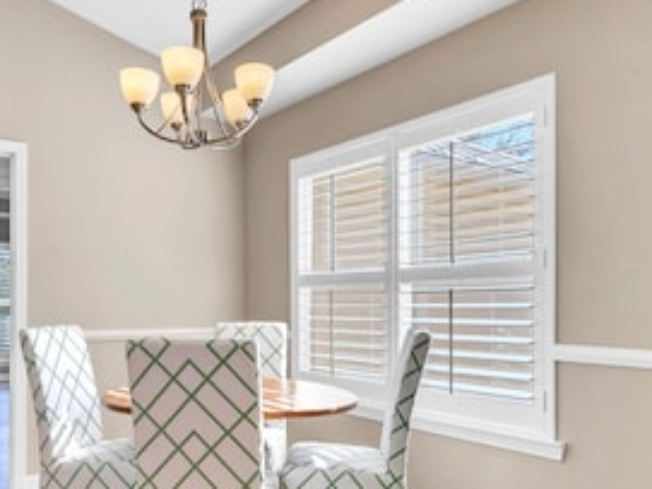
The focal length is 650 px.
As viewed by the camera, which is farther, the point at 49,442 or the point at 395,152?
the point at 395,152

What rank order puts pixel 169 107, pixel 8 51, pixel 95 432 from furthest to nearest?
pixel 8 51
pixel 95 432
pixel 169 107

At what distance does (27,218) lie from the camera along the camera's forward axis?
3610 millimetres

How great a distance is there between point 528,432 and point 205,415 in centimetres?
147

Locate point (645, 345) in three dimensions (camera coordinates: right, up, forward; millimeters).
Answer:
(1117, -368, 2408)

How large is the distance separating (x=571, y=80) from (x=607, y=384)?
1175mm

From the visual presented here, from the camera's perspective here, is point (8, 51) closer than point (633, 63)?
No

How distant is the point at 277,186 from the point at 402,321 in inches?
56.5

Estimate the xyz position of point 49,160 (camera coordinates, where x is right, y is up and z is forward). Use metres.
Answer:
(-1.64, 0.49, 3.71)

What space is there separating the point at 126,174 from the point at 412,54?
1.88m

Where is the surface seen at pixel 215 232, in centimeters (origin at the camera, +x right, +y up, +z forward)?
(-79, 7, 448)

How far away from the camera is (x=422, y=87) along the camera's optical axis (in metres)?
3.38

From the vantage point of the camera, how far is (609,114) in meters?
2.56

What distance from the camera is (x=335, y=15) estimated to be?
3229 mm

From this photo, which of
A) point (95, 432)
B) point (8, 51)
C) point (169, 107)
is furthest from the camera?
point (8, 51)

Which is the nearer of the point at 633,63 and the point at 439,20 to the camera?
the point at 633,63

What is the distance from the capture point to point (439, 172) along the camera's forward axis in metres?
3.27

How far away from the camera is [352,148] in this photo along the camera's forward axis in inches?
148

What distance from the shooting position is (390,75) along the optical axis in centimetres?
358

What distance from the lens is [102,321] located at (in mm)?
3864

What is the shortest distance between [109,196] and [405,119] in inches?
73.2

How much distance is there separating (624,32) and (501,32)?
566 millimetres

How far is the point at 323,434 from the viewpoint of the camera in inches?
155
